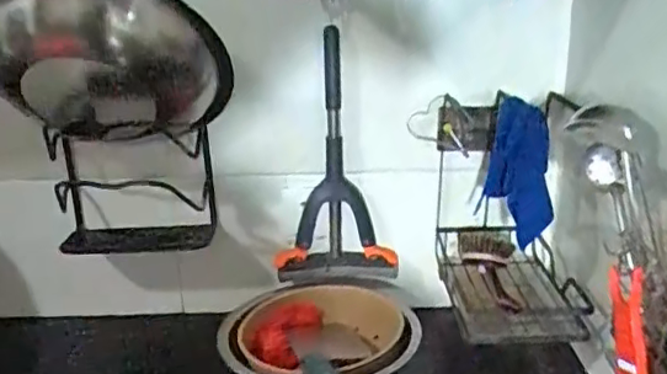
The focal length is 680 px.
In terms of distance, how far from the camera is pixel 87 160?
93.2cm

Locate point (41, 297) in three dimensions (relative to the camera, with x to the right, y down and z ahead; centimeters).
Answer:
(-48.2, 18.2, 112.5)

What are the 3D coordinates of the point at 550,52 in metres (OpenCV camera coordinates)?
(0.308, -0.191, 0.967)

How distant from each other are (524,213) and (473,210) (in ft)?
0.681

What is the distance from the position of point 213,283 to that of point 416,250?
333 millimetres

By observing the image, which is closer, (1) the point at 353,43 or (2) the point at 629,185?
(2) the point at 629,185

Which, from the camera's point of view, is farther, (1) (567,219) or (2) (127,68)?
(1) (567,219)

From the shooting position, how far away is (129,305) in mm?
1075

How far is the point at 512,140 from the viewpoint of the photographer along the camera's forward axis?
0.850 m

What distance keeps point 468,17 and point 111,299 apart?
684 millimetres

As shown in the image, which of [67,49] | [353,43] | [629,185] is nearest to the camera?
[629,185]

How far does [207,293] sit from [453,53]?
510mm

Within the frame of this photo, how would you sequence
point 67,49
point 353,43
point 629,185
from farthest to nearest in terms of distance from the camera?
point 353,43
point 67,49
point 629,185

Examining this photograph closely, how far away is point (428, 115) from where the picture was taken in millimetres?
951

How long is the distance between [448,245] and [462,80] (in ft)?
0.830

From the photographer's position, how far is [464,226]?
3.346 ft

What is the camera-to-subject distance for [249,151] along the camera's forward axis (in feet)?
3.142

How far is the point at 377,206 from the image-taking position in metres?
1.030

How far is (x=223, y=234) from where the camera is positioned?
1.022 metres

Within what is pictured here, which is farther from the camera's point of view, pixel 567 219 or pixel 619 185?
pixel 567 219

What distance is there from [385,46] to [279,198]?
0.271 m

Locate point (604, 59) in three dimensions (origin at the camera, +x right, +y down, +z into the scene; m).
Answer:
(0.340, -0.159, 0.854)

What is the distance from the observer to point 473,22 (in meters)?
0.909
